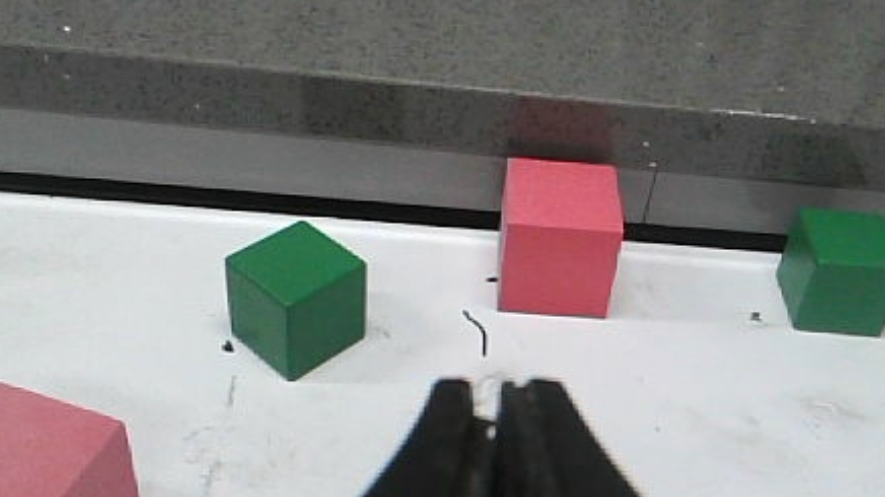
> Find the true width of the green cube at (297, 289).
2.9 in.
